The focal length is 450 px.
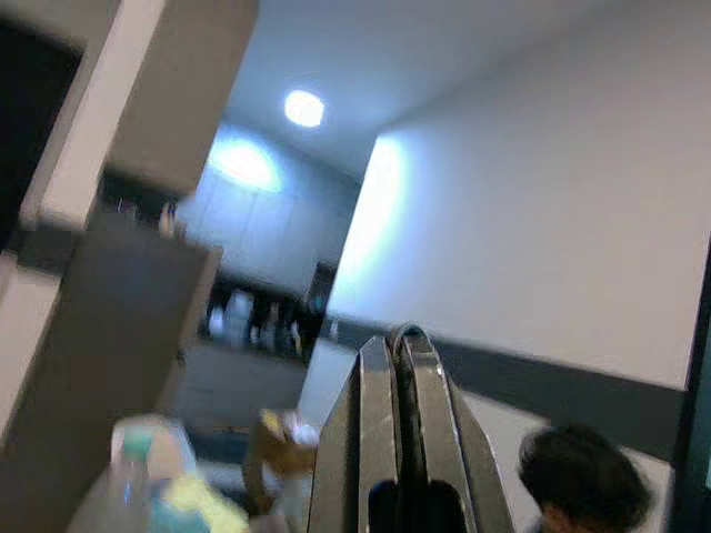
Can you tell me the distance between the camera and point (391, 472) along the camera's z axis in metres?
0.07

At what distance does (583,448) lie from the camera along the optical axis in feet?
2.83

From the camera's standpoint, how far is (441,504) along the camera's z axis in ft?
0.22

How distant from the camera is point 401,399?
0.09 meters

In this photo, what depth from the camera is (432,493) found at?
0.07m

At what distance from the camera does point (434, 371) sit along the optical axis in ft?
0.28

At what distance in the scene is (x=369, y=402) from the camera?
80 millimetres

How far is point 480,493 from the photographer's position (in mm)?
67

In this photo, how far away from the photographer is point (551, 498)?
2.794 feet
